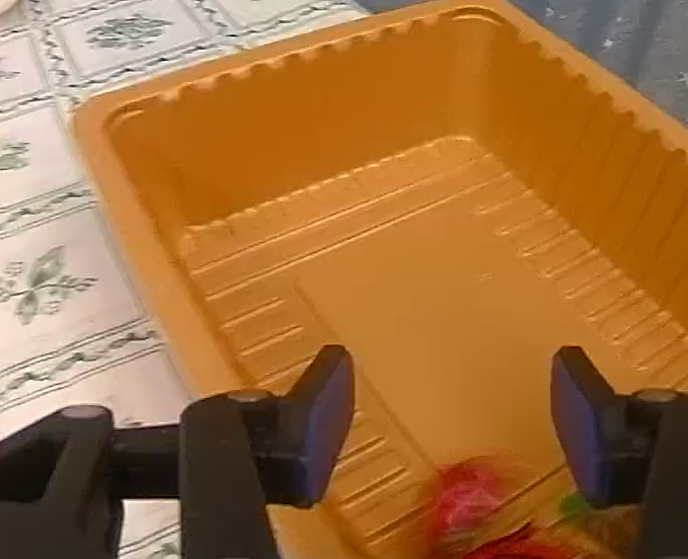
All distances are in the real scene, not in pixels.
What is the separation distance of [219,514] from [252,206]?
269 millimetres

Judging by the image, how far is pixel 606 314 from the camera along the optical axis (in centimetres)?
30.3

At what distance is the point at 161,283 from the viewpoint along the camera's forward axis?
0.229 m

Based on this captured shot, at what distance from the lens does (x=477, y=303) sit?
0.309 meters

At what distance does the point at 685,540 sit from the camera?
0.066 metres

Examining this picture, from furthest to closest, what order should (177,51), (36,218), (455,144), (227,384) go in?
(177,51) > (455,144) > (36,218) > (227,384)

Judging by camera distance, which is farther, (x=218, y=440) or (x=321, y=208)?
(x=321, y=208)

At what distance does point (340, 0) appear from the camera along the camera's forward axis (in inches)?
18.15

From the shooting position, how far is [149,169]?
0.995 ft

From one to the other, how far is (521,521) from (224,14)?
34.6 cm

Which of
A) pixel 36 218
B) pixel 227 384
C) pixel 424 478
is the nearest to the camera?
pixel 227 384

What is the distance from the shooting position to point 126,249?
0.238m

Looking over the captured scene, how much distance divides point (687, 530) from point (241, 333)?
23.9cm

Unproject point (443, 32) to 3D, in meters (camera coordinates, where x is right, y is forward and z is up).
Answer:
(0.046, 0.347, 0.118)

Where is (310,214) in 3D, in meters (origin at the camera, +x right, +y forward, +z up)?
(-0.015, 0.339, 0.029)

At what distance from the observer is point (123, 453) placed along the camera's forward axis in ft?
0.321

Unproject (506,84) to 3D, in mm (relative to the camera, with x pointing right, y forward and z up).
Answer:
(77, 349, 93)

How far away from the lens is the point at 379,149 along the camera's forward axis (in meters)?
0.360

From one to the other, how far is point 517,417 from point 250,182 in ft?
0.500

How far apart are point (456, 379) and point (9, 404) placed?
17.1 centimetres

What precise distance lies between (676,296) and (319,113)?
0.574ft

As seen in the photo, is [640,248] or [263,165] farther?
[263,165]

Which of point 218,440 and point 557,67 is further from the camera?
point 557,67
